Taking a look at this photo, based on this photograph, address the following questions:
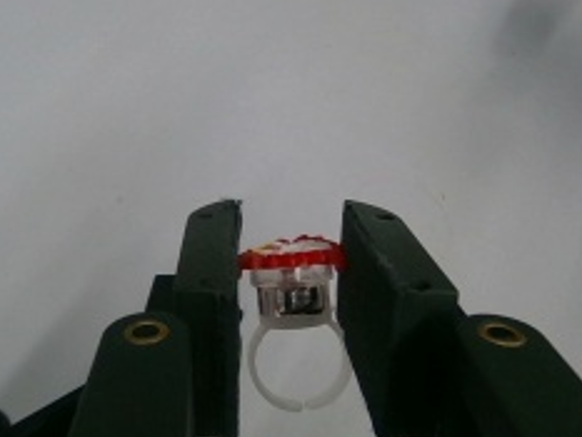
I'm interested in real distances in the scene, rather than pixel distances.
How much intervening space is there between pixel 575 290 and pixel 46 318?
0.186 meters

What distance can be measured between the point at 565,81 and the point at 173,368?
25.9 centimetres

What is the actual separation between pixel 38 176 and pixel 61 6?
8.9 cm

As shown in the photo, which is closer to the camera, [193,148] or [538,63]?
[193,148]

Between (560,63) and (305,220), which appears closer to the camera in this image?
(305,220)

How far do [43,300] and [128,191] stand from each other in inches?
1.90

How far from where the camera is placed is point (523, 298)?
0.202 metres

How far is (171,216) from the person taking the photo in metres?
0.190

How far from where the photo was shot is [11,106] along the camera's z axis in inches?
7.84

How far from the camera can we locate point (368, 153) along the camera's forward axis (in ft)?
0.724

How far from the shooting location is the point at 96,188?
189 millimetres

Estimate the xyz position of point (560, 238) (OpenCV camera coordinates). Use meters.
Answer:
(0.103, 0.008, 0.218)

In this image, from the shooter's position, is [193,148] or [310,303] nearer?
[310,303]

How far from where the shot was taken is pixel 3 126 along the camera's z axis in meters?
0.194

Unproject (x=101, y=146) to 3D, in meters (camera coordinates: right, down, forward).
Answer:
(-0.072, -0.027, 0.198)

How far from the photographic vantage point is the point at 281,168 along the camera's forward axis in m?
0.209

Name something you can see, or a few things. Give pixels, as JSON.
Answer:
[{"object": "small toy ring", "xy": [291, 298]}]

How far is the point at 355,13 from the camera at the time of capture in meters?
0.260
